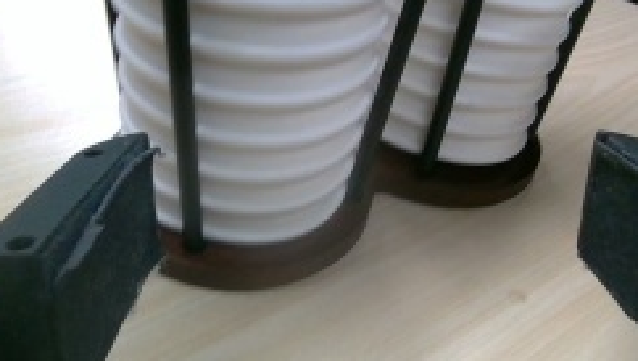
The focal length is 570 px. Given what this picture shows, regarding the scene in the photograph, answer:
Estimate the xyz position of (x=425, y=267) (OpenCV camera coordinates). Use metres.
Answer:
(0.040, 0.032, 0.219)

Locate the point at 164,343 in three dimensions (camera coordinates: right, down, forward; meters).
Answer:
(-0.047, 0.049, 0.177)

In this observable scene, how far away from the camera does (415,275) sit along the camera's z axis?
0.215 meters

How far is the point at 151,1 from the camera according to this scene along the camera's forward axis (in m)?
0.147

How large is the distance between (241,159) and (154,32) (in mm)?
45

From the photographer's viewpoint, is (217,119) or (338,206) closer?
(217,119)

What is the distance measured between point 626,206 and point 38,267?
0.082 metres

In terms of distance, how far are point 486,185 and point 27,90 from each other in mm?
215

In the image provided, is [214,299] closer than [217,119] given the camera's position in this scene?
No

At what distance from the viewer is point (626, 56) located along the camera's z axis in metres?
0.409

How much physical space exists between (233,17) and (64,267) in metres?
0.092

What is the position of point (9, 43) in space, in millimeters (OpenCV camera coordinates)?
(-166, -73, 297)

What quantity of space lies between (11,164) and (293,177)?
122mm

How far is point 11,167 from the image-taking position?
8.87 inches

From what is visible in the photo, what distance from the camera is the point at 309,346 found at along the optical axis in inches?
7.27

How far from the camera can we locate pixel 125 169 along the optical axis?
88mm

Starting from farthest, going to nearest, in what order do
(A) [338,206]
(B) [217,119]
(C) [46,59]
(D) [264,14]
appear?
(C) [46,59] > (A) [338,206] > (B) [217,119] > (D) [264,14]

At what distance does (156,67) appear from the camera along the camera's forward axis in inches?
6.32

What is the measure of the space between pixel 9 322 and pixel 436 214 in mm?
195

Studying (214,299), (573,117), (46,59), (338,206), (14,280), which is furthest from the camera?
(573,117)

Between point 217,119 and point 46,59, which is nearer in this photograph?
point 217,119

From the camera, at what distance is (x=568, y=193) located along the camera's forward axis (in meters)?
0.268

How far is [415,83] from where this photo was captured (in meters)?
0.224
